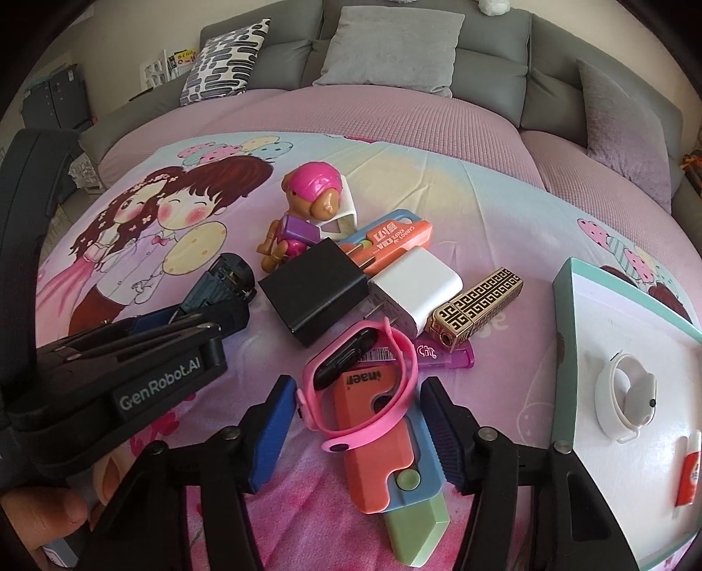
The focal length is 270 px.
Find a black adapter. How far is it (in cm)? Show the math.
Position in the image: (315, 288)
Endpoints: (280, 317), (349, 258)
Size in the image = √((349 - 280)² + (317 - 258)²) = 91 px
True size ≈ 4.9 cm
Depth = focal length · true size / size in the image = 270 · 4.9 / 91 = 14.5 cm
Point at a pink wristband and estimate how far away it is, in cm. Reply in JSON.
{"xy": [349, 439], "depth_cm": 9.9}
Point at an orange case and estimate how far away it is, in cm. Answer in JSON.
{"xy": [371, 462], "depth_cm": 10.3}
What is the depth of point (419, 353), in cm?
14.3
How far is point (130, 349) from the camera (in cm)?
6.3
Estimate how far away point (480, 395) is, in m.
0.134
